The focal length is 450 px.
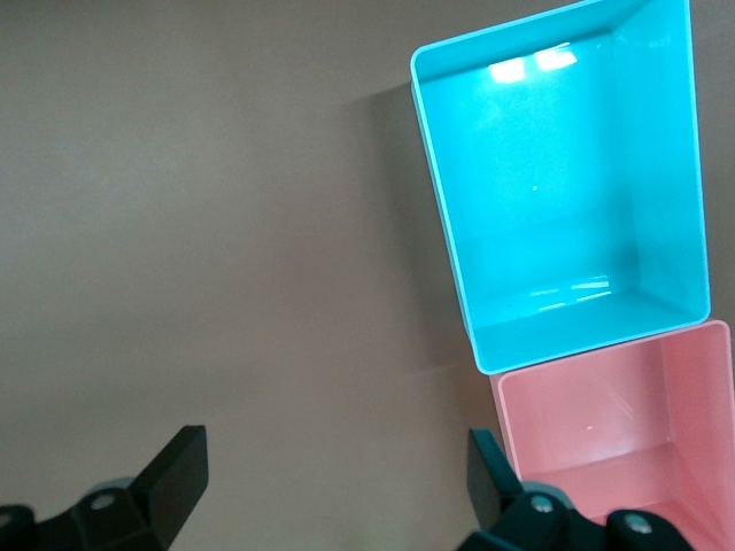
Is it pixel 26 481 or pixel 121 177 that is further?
pixel 26 481

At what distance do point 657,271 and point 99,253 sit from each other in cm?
64.3

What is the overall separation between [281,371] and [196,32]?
15.52 inches

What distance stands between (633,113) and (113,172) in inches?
22.67

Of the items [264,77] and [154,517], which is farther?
[264,77]

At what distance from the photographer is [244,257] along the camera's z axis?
0.522 meters

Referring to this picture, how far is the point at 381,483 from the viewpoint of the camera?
1.941ft

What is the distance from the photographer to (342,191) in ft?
1.663

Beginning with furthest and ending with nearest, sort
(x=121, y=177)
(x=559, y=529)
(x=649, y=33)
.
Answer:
(x=121, y=177)
(x=649, y=33)
(x=559, y=529)

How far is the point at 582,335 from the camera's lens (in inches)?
18.48

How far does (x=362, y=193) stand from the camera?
0.508 m

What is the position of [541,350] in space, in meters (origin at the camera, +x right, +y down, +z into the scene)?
(0.178, 0.076, 0.462)

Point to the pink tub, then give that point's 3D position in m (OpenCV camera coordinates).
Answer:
(620, 424), at (0.327, 0.192, 0.576)

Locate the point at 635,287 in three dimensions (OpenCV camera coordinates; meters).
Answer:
(0.321, 0.012, 0.534)

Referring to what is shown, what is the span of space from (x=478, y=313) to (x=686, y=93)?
0.298m

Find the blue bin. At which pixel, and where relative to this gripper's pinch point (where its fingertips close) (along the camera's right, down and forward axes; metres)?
(552,207), offset (0.222, -0.141, 0.349)

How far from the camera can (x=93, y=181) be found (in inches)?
19.72

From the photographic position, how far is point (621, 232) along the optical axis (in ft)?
1.706

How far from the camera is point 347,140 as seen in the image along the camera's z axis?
0.494 meters
